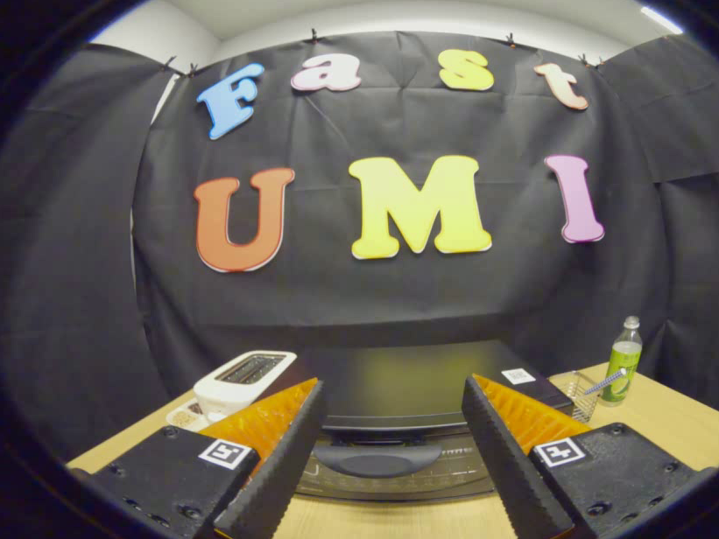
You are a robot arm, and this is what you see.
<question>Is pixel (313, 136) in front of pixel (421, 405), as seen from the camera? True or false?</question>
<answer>False.</answer>
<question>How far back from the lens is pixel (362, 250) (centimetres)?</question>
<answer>Approximately 65.7 cm.</answer>
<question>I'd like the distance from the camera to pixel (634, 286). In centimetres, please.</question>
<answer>Approximately 54.8 cm.</answer>
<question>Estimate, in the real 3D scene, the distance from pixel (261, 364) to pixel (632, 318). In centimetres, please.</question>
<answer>Approximately 64.8 cm.</answer>
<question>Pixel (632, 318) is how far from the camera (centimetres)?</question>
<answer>Approximately 29.2 cm.</answer>
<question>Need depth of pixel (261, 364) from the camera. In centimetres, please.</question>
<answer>Approximately 44.0 cm.</answer>
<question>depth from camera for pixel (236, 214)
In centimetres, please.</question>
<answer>Approximately 69.2 cm.</answer>
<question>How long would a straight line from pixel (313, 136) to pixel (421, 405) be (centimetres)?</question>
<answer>Approximately 77.5 cm.</answer>
